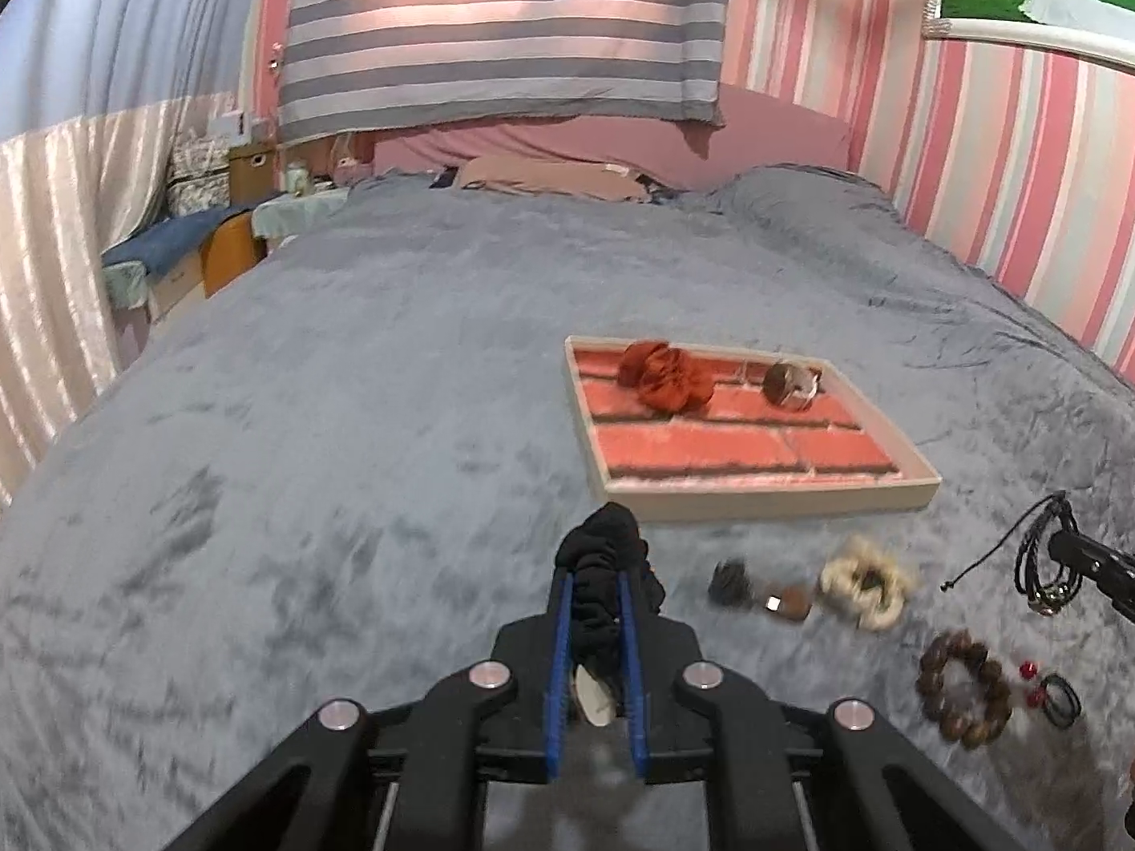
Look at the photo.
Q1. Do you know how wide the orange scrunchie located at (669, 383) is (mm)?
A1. 90 millimetres

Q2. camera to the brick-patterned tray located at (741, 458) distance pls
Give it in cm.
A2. 42.8 centimetres

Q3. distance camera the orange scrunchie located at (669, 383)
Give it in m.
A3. 0.472 metres

